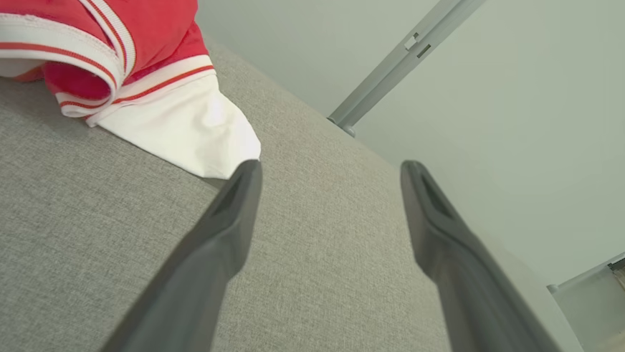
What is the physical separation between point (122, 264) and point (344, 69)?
649 mm

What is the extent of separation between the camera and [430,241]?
84mm

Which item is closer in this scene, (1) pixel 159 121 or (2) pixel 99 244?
(2) pixel 99 244

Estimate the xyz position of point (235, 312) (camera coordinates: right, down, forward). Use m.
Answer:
(-0.047, 0.084, 0.222)

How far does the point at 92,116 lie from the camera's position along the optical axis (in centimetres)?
22.5

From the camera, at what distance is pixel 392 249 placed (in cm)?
36.9

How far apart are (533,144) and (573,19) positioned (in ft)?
1.01

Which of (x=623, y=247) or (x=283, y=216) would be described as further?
(x=623, y=247)

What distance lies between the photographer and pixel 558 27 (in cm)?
67.9

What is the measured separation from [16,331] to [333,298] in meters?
0.19

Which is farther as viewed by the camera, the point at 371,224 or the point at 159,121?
the point at 371,224

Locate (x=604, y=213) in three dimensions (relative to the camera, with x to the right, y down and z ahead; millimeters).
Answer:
(858, 113, 998)

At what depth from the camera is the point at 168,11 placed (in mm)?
248

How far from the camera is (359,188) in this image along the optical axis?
1.337 feet

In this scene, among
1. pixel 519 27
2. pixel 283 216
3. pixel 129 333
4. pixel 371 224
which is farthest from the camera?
pixel 519 27

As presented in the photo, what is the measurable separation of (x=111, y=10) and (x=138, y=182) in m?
0.11

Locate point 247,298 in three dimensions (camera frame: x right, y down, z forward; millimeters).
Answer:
(-42, 79, 232)

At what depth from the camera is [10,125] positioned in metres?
0.20

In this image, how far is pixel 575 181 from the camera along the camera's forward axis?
929mm

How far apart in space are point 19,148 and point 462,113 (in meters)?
0.82

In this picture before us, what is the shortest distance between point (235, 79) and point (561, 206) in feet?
3.36

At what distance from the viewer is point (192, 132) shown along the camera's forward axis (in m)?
0.27

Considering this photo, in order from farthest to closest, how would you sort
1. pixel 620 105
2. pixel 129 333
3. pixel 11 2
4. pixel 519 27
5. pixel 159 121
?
pixel 620 105, pixel 519 27, pixel 159 121, pixel 11 2, pixel 129 333
